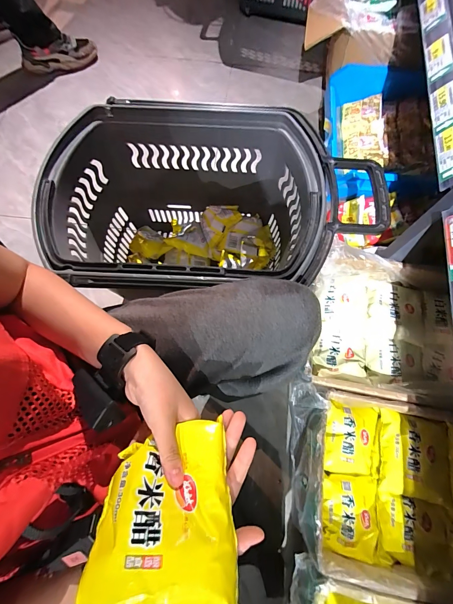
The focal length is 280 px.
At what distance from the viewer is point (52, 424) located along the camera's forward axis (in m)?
0.286

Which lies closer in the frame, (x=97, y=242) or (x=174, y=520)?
(x=174, y=520)

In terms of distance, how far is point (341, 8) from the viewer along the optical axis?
771 mm

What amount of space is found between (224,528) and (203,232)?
2.185 feet

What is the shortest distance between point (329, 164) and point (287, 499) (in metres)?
0.750

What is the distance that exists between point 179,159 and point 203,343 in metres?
0.476

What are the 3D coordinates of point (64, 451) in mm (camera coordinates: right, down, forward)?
(-160, 148, 280)

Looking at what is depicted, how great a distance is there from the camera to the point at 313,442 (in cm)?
49.5

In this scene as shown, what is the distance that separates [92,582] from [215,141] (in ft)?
2.158

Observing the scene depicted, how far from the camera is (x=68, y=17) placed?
1.196 meters

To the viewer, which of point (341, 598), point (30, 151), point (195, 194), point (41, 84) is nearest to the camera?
point (341, 598)

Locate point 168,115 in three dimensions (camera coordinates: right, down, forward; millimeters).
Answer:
(-112, -361, 548)

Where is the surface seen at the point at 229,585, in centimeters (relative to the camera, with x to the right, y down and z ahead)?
(0.2, 20.8, 20.7)

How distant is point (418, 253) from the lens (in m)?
0.550

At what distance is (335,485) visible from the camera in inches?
19.88

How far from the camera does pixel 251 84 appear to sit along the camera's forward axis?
1109 mm

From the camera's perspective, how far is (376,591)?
0.417m

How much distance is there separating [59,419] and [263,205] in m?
0.630

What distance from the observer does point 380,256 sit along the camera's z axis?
0.591 metres

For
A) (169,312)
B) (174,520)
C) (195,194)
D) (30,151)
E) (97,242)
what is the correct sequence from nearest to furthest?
(174,520), (169,312), (97,242), (195,194), (30,151)

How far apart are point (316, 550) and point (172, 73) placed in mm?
1479

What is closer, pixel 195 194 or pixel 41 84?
pixel 195 194

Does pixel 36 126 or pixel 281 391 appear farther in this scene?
pixel 36 126
